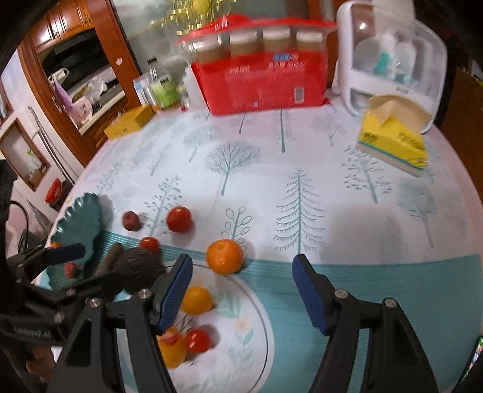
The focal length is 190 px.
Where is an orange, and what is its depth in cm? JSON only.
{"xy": [225, 257], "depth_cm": 17.6}
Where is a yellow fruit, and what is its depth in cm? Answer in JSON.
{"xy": [196, 302], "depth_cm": 16.0}
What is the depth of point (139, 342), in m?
0.05
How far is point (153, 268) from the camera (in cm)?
17.1
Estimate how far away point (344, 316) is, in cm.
6.1
